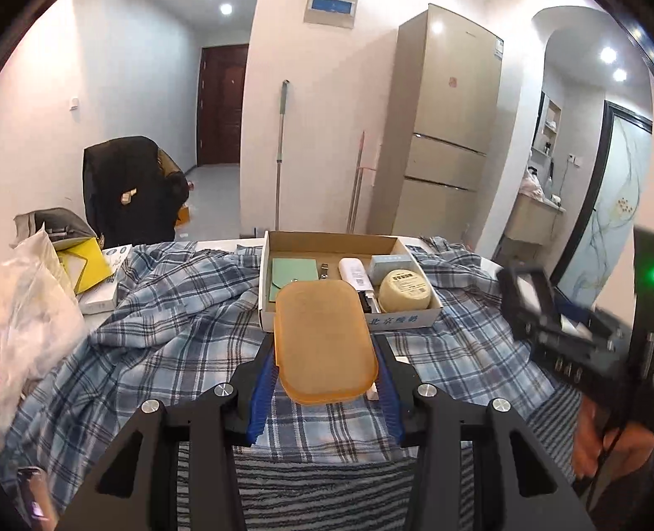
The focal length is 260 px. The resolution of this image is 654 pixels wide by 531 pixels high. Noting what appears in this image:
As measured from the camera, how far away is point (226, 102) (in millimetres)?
3280

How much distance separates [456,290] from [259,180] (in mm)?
1546

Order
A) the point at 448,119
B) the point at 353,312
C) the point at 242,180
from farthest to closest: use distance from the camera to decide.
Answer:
the point at 242,180 → the point at 448,119 → the point at 353,312

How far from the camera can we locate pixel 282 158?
62.67 inches

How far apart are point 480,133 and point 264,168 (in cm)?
138.2

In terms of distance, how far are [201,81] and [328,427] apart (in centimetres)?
466.9

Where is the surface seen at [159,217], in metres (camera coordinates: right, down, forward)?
(-0.926, -0.276, 1.186)

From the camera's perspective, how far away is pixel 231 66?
2.939m

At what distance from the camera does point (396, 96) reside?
4.265 ft

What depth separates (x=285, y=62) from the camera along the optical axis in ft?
4.032

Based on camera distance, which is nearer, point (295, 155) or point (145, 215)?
point (145, 215)

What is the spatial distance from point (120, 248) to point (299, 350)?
47.6cm

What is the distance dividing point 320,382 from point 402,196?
1.392 m

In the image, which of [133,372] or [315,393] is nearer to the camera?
[315,393]

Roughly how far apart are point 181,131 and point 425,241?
3829 millimetres

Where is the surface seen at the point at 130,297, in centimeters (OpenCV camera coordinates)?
(-27.1, 4.1, 27.6)

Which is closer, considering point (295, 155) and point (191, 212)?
point (295, 155)

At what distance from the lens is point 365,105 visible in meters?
1.449

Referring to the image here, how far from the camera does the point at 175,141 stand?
2.778 meters

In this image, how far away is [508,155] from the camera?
4.232ft

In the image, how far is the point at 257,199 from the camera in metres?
1.730

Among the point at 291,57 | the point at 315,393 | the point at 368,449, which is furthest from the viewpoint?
the point at 291,57

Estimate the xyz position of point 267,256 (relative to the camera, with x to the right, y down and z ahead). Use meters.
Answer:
(-0.093, -0.015, 0.396)
